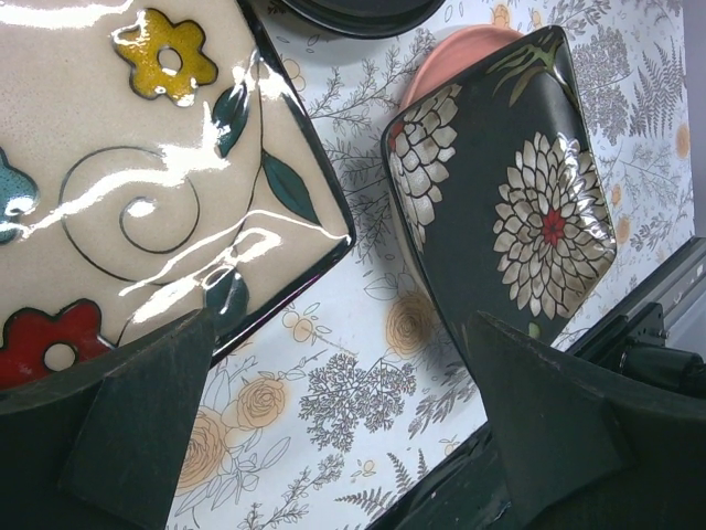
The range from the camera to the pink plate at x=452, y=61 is 27 cm.
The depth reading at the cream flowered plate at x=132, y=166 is 15 cm.
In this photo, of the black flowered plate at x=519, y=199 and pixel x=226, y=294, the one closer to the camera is pixel x=226, y=294.
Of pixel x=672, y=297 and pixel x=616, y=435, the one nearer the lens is pixel x=616, y=435.
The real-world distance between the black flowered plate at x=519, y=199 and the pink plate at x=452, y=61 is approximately 10 cm.
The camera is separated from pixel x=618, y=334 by 44 cm.
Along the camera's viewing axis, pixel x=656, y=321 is 49 cm out.
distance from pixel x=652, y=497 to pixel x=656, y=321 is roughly 53 cm
